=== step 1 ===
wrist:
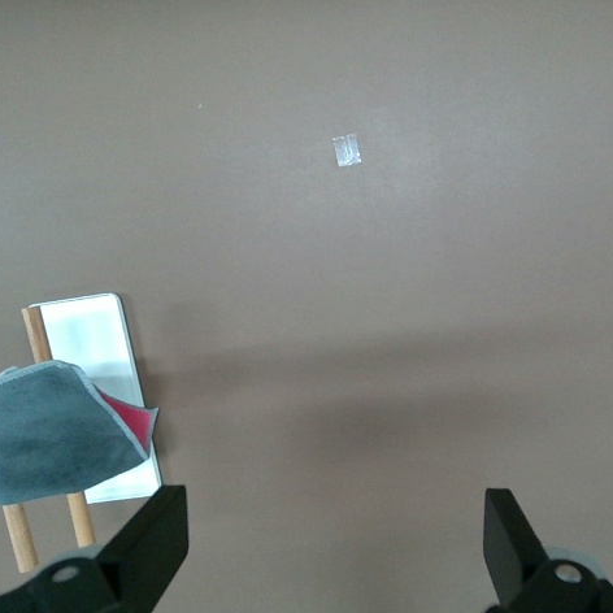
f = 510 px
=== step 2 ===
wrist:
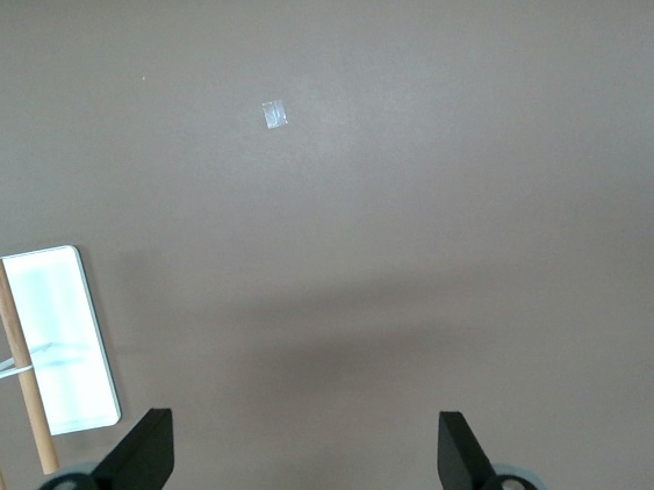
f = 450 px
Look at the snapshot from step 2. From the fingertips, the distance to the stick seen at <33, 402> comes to 449 mm.
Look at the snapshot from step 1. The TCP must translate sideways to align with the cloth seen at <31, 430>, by 297 mm left.
